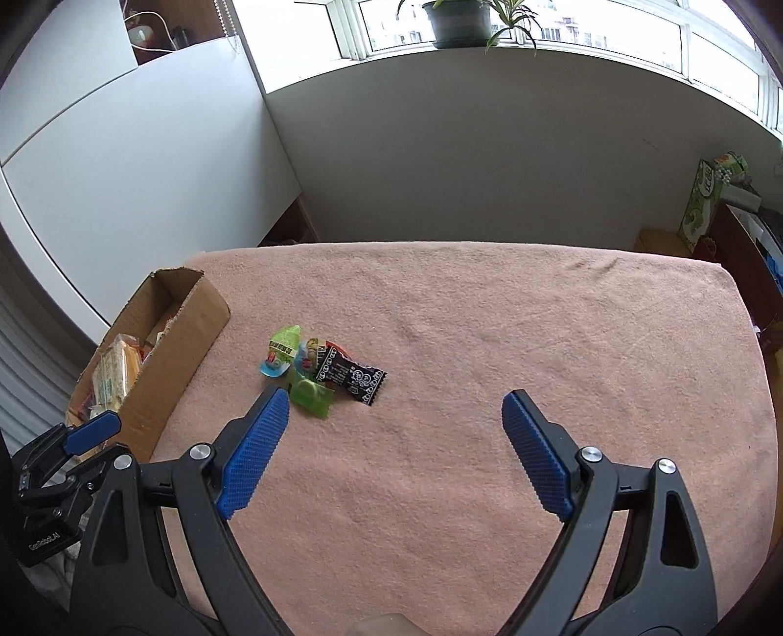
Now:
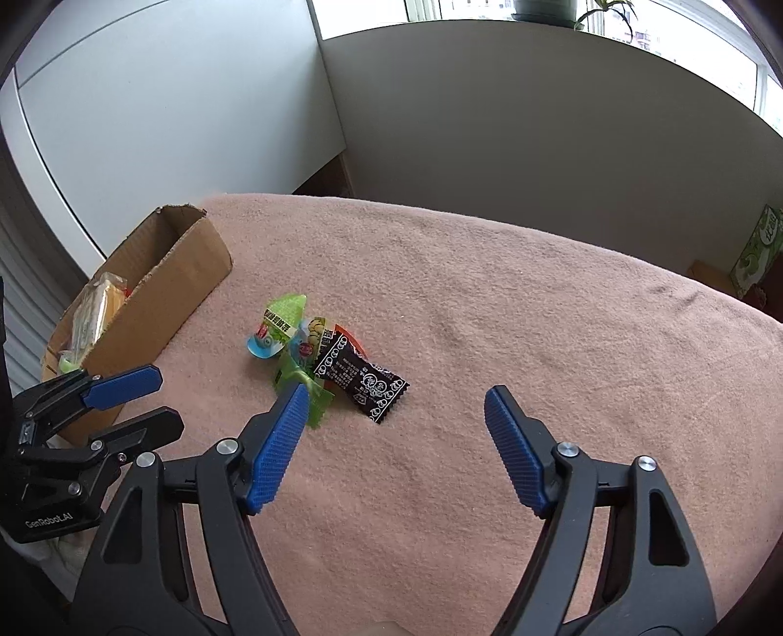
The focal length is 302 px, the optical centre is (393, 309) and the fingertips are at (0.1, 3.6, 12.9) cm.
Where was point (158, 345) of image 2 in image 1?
[179, 388]
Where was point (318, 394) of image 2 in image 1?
[323, 393]
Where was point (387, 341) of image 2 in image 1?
[365, 347]
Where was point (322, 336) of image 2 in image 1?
[317, 351]
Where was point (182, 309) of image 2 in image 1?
[196, 355]
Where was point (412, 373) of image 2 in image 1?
[387, 365]
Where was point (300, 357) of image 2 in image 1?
[304, 370]
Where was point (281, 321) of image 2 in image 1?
[284, 347]
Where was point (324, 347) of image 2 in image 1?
[320, 358]
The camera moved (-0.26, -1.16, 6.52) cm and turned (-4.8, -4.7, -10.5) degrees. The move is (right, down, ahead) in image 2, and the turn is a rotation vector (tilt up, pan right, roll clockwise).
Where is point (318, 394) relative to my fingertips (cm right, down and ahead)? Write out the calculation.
Match in image 1: (323, 393)
Lens distortion: small
Without the rotation = (323, 393) rotated by (4.8, 4.7, 10.5) degrees = (338, 354)
Disparity in y = 354 - 394 = -40 px
Pixels from centre = 354 - 309 = 45 px
Depth = (focal length × move down - pixels from centre × move ahead) / disparity = (302 × (-1.16) - 45 × 6.52) / (-40) = (-350.32 - 293.4) / (-40) = -643.72 / (-40) = 16.1 cm
Right of the camera ≈ -4.2 cm
Down from the camera ≈ 4.8 cm
Offset = (right, down, depth) - fingertips = (-4.2, 4.8, 16.1) - (0.1, 3.6, 12.9) = (-4.3, 1.2, 3.2) cm
Is that point where the fingertips would close? no
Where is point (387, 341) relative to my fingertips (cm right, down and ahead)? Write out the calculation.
Match in image 1: (365, 347)
Lens distortion: small
Without the rotation = (365, 347) rotated by (4.8, 4.7, 10.5) degrees = (386, 318)
Disparity in y = 318 - 341 = -23 px
Pixels from centre = 318 - 309 = 9 px
Depth = (focal length × move down - pixels from centre × move ahead) / disparity = (302 × (-1.16) - 9 × 6.52) / (-23) = (-350.32 - 58.68) / (-23) = -409 / (-23) = 17.8 cm
Right of the camera = (x - centre x) × depth / focal length = (387 - 393) × 17.8 / 302 = -0.4 cm
Down from the camera = (y - centre y) × depth / focal length = (341 - 309) × 17.8 / 302 = 1.9 cm
Offset = (right, down, depth) - fingertips = (-0.4, 1.9, 17.8) - (0.1, 3.6, 12.9) = (-0.5, -1.7, 4.9) cm
Is that point where the fingertips would close? no
